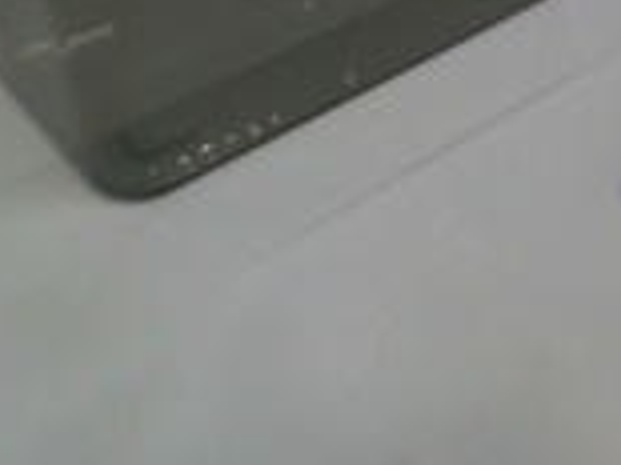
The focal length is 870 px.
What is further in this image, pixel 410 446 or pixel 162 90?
pixel 162 90

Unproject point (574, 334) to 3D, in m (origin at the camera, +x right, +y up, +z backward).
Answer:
(0.072, -0.027, -0.251)

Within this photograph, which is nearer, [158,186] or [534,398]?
[534,398]

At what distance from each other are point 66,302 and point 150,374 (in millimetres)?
37

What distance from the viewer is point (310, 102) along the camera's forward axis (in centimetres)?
30.3

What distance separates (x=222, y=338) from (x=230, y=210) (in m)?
0.050

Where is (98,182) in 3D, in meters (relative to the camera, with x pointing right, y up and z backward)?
(-0.070, 0.016, -0.279)

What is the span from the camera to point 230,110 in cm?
28.0

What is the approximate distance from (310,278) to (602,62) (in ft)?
0.505

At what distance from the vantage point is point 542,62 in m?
0.335

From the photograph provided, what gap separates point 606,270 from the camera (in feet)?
0.875

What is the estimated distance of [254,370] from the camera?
0.240 m

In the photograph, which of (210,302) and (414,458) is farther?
(210,302)

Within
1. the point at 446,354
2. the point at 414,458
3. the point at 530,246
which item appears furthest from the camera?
the point at 530,246

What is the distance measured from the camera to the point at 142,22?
0.774ft

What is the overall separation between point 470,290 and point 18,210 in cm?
14.5

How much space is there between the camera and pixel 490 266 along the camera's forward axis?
0.267 meters

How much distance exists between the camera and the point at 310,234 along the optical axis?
27.5cm

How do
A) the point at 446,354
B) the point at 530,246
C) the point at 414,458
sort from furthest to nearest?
1. the point at 530,246
2. the point at 446,354
3. the point at 414,458

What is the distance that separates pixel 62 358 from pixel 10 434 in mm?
25

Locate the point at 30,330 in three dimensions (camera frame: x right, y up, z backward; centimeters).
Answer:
(-8.1, -2.8, -24.7)

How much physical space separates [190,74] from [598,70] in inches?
6.35

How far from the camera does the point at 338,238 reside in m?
0.273
